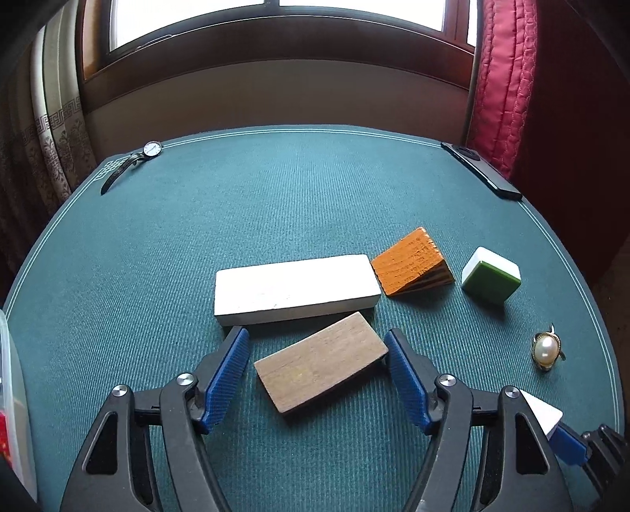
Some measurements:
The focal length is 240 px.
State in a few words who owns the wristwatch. Can't tell from the photo
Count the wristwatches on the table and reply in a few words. One wristwatch
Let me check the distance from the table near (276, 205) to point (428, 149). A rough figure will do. 0.30 m
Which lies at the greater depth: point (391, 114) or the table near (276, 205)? point (391, 114)
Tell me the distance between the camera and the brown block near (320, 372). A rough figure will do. 0.10 m
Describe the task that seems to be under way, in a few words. Picking up a wooden block
